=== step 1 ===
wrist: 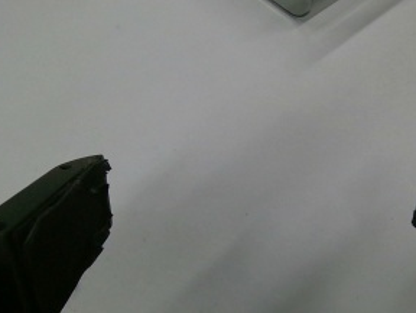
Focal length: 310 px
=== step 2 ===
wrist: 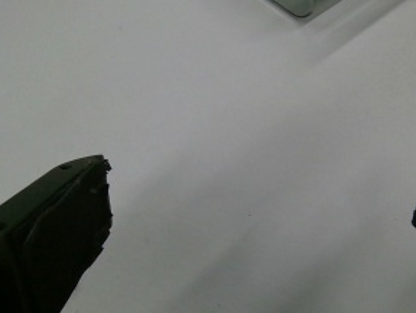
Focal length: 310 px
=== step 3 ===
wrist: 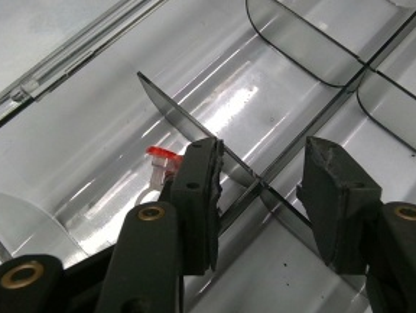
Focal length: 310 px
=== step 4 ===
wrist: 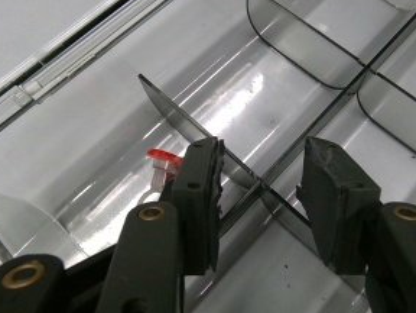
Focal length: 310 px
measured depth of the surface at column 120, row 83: 15 centimetres
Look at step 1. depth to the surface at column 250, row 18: 20 centimetres
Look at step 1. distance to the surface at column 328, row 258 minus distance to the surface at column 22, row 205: 6 centimetres
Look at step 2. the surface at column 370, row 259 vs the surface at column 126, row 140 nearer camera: the surface at column 370, row 259
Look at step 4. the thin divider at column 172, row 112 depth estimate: 12 centimetres
